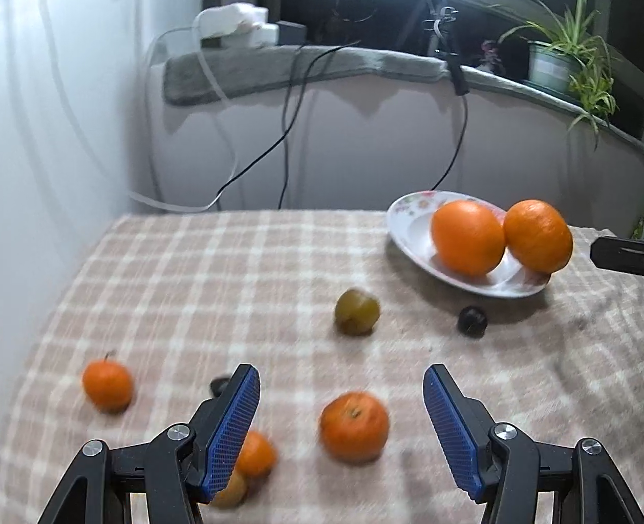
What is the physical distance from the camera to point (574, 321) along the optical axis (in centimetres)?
23.4

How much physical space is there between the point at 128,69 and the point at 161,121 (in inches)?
4.41

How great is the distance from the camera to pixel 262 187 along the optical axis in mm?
520

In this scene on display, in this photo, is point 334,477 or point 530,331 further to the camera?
point 530,331

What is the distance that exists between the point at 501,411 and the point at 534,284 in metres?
0.126

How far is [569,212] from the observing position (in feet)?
1.808

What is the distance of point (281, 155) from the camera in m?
0.486

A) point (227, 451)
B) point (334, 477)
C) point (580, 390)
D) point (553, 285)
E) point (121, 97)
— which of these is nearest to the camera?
point (227, 451)

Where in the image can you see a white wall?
(40, 152)

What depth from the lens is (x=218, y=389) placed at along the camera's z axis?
0.170 metres

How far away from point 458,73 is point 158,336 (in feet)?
1.635

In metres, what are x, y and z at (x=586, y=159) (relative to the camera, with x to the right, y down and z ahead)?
(0.555, -0.236, 0.467)

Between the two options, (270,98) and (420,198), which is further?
(270,98)

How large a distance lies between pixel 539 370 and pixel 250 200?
489 millimetres

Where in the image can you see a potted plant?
(557, 60)

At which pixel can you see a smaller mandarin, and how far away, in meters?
(107, 385), 0.155 meters

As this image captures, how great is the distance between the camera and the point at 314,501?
132mm

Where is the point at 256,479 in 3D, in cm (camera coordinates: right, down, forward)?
(-3.9, 11.8, 14.2)

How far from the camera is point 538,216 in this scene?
230 millimetres

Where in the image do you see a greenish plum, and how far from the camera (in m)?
(358, 311), 0.218 m

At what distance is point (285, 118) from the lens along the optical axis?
0.447 meters

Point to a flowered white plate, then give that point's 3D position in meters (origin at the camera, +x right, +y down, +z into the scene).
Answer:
(409, 214), at (0.093, -0.052, 0.326)
